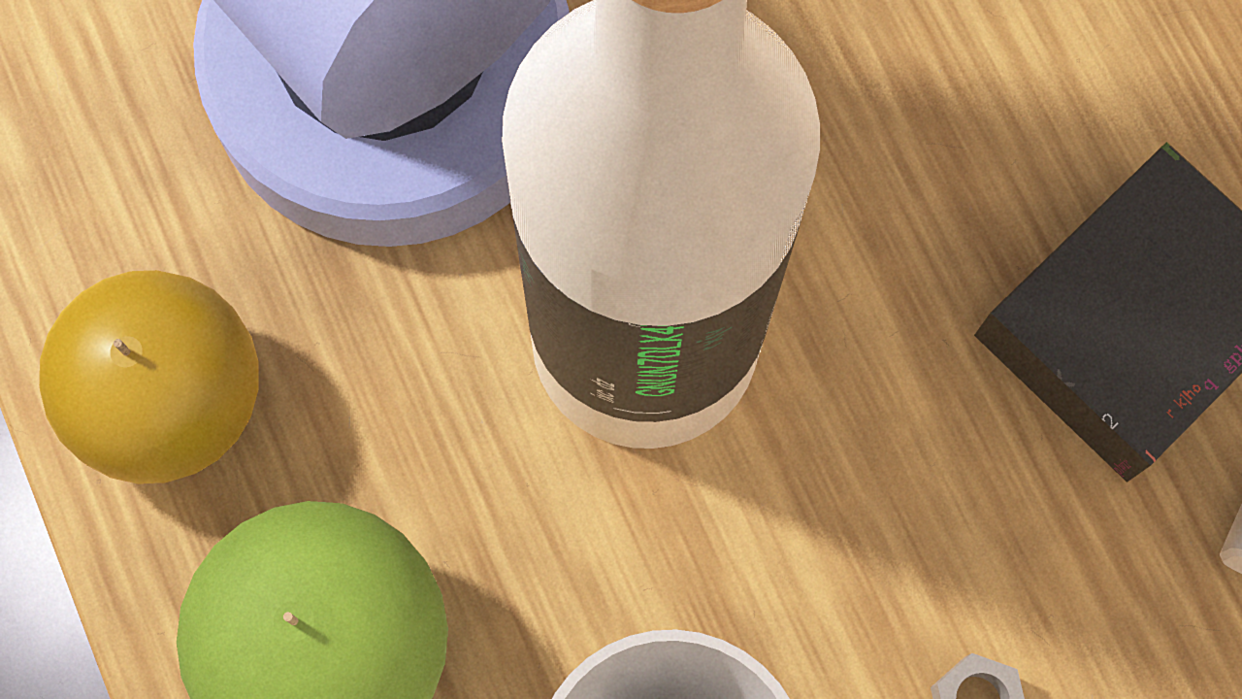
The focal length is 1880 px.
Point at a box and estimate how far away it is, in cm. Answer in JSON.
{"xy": [1132, 315], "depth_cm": 60.0}
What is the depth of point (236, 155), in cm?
60.9
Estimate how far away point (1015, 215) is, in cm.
64.0
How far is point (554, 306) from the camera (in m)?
0.495
